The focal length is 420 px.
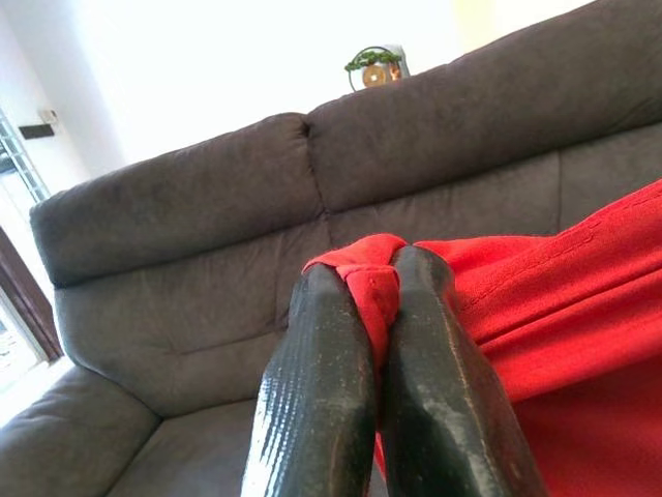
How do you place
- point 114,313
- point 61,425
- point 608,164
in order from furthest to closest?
1. point 114,313
2. point 61,425
3. point 608,164

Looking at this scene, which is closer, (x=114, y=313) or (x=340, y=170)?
(x=340, y=170)

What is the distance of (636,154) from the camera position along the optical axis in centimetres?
67.5

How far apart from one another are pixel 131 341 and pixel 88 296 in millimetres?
152

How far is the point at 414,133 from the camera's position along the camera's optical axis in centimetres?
73.2

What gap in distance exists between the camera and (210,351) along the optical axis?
85.8 cm

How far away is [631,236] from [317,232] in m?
0.764

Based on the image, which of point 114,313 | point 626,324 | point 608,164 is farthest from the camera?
point 114,313

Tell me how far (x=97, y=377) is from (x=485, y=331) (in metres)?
1.035

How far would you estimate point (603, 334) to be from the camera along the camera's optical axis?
0.080 meters

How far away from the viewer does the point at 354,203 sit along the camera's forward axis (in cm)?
81.0

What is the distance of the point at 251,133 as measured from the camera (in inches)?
32.91

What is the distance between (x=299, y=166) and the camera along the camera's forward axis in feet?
2.674

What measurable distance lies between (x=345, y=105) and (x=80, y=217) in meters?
0.613

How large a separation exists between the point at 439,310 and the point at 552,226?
731 millimetres

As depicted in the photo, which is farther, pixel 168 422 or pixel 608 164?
pixel 168 422

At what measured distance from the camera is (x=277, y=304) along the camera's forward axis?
838 mm

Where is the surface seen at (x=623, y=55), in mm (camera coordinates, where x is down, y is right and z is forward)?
(-302, 452, 652)

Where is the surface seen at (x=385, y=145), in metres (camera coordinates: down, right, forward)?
(-0.185, 0.092, 0.752)

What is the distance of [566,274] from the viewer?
0.283 feet

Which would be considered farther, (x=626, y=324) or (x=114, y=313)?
(x=114, y=313)

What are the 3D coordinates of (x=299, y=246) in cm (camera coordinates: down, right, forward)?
(-0.4, -6.9, 84.2)

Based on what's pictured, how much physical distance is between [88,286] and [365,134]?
0.693 m
